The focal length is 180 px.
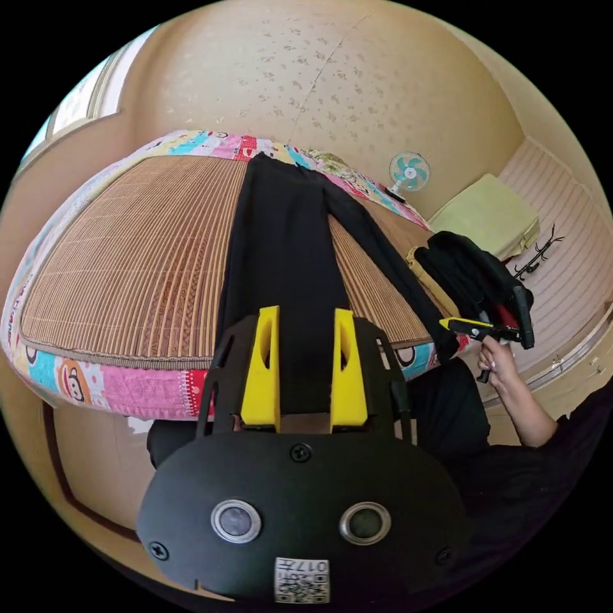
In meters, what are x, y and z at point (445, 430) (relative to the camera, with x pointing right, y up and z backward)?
(0.394, -0.340, -0.372)

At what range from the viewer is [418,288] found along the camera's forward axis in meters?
0.435

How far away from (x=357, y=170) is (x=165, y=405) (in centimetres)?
178.2

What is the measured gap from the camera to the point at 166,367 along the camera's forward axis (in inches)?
6.79

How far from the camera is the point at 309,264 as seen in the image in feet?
1.153

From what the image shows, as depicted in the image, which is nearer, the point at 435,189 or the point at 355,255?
the point at 355,255

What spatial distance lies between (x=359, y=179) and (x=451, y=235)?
38.46 inches

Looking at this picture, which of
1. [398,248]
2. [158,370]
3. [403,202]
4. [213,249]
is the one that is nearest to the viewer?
[158,370]

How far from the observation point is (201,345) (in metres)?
0.205

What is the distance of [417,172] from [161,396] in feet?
5.958

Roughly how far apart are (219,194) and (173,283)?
338 mm

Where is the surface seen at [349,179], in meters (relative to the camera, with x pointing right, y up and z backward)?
(0.254, 0.875, -0.971)

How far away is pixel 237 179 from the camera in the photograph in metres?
0.478

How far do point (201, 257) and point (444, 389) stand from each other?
713 mm

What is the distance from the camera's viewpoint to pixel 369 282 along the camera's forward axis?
16.08 inches

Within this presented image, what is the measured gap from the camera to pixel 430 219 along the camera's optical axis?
1.616m

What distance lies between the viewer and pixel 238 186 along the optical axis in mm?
453

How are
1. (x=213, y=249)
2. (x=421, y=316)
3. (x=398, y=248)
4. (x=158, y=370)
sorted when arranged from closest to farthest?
1. (x=158, y=370)
2. (x=213, y=249)
3. (x=421, y=316)
4. (x=398, y=248)

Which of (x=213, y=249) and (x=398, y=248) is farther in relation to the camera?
(x=398, y=248)

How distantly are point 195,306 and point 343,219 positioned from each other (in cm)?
47.0

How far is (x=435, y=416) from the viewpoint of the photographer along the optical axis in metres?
0.416

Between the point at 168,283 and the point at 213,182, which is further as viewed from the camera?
the point at 213,182

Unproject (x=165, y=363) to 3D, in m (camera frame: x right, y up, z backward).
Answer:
(-0.179, -0.061, -0.174)
